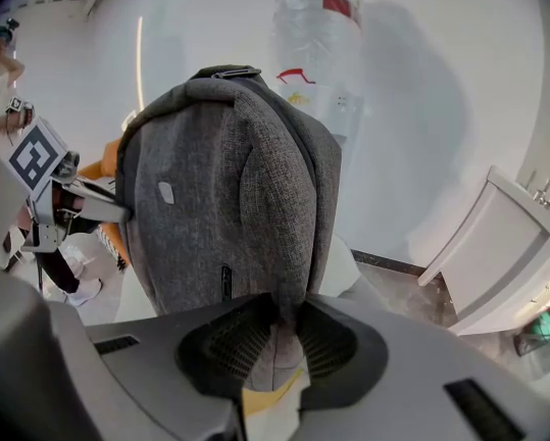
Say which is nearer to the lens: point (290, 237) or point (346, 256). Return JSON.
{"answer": "point (290, 237)"}
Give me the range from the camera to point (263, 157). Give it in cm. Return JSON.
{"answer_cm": 8.0}
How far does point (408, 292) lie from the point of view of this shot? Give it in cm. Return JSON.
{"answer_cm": 70.0}
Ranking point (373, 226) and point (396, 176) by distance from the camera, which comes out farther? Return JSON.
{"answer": "point (373, 226)"}
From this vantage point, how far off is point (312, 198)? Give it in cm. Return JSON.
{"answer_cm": 8.9}
